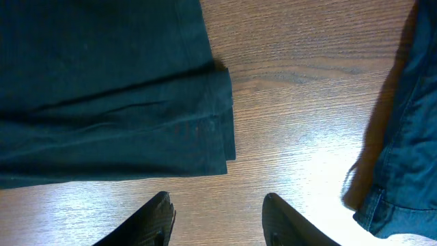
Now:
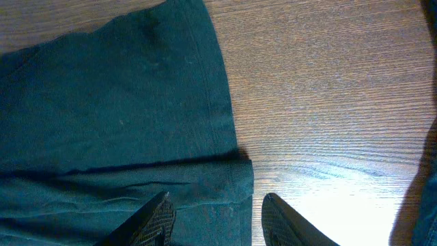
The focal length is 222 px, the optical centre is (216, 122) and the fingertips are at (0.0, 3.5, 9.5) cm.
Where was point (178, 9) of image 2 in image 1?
out of view
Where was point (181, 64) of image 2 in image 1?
out of view
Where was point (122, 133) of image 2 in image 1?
[88, 58]
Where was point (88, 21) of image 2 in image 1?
out of view
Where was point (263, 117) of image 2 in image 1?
[237, 22]
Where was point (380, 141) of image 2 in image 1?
[358, 36]
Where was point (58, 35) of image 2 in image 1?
out of view
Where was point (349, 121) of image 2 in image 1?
[326, 17]
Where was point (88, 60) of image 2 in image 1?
out of view
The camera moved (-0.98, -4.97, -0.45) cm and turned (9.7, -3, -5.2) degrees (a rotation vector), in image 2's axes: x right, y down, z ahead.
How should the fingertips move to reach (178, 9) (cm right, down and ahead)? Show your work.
In image 1: out of view, so can't triangulate
Depth by eye: about 22.5 cm
Right of the camera = (x - centre x) * depth / focal length = (178 - 216) * 22.5 / 222 = -3.9 cm
Down from the camera = (y - centre y) * depth / focal length = (9 - 122) * 22.5 / 222 = -11.5 cm
Offset = (right, down, depth) - fingertips = (-3.9, -11.5, 22.5) - (0.0, 3.5, 9.5) = (-3.9, -15.0, 13.0) cm
Between the fingers? no
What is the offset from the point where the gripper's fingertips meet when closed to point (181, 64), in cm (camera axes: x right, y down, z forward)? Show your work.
In image 1: out of view, so can't triangulate
Depth by eye: about 22.9 cm
Right of the camera = (x - centre x) * depth / focal length = (181 - 216) * 22.9 / 222 = -3.6 cm
Down from the camera = (y - centre y) * depth / focal length = (64 - 122) * 22.9 / 222 = -6.0 cm
Offset = (right, down, depth) - fingertips = (-3.6, -6.0, 22.9) - (0.0, 3.5, 9.5) = (-3.6, -9.5, 13.4) cm
Between the fingers? no
